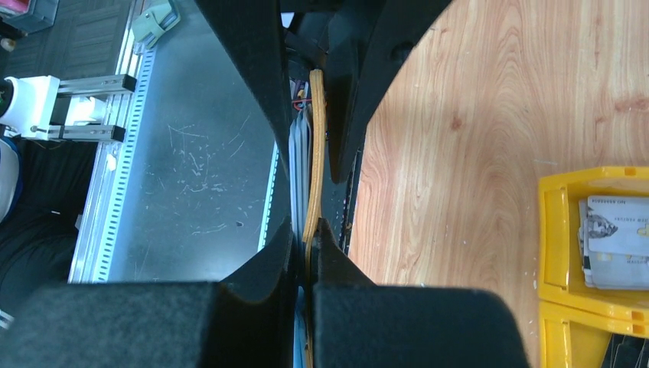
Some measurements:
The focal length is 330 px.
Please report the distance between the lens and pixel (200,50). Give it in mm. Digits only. 625
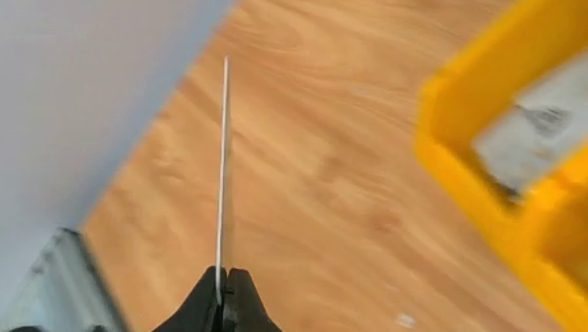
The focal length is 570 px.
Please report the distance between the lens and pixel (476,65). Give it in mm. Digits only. 401
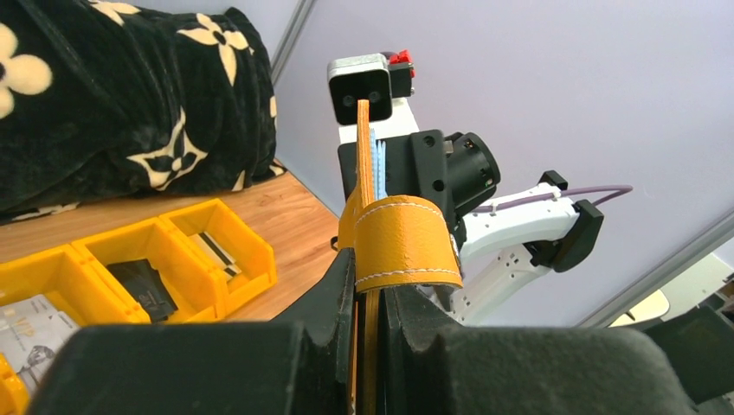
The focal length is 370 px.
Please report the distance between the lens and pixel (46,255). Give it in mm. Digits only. 435
